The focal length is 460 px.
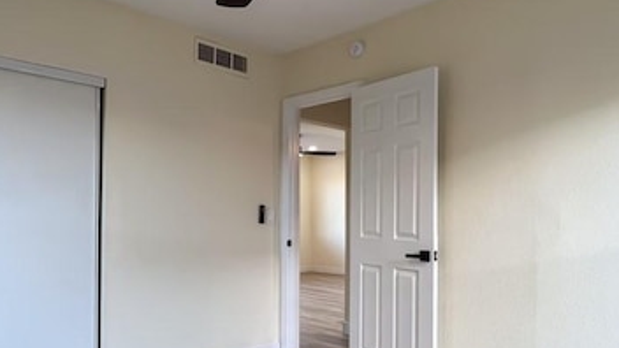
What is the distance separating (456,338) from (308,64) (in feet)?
7.63

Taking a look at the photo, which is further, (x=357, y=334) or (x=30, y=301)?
(x=357, y=334)

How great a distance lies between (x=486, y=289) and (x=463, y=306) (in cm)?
18

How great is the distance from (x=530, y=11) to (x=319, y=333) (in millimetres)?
3361

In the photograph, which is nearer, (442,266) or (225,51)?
(442,266)

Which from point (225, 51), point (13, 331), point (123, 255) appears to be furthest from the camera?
point (225, 51)

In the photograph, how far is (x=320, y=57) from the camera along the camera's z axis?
3661mm

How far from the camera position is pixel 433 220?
8.95 feet

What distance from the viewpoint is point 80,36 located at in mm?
2824

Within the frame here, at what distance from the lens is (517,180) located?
2.53 m

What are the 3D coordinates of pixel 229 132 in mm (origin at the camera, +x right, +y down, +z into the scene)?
(-625, -309, 3557)

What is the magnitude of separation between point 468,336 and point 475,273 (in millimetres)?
380

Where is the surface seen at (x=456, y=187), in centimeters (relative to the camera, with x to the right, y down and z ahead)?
(88, 9, 277)

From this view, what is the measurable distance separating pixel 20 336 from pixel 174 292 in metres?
0.96

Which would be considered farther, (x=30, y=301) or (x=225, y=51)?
(x=225, y=51)

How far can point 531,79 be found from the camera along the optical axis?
2531 mm

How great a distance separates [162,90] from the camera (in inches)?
125

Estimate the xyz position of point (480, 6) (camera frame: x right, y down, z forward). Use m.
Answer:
(0.99, -0.96, 2.76)

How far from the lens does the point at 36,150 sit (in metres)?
2.60

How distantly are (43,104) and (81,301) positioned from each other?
3.92ft

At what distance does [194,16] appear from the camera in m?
3.18

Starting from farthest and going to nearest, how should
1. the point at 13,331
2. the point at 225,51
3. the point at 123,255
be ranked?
the point at 225,51
the point at 123,255
the point at 13,331

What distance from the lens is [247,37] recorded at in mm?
3534
